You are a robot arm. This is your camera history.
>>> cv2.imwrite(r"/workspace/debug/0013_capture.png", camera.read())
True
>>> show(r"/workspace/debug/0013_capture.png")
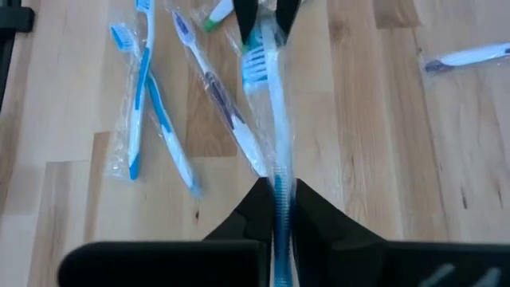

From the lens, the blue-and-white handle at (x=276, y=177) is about 9.4 cm away.
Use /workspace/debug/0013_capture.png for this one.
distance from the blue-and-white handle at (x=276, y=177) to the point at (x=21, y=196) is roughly 26.3 cm
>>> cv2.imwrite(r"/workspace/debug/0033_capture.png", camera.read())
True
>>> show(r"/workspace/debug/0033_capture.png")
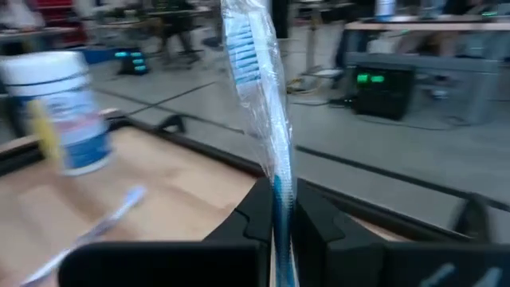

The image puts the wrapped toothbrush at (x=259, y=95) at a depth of 10.0 cm.
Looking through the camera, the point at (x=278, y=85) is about 10.0 cm away.
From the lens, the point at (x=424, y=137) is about 224.8 cm away.
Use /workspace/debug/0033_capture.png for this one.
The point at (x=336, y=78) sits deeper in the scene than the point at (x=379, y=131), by 108.9 cm.
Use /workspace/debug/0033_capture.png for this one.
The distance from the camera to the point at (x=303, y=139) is 234.9 cm.
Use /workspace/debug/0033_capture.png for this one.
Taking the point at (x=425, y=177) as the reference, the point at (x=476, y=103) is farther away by 56.8 cm.
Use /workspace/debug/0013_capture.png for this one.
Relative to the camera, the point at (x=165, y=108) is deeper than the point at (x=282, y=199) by 15.0 cm.
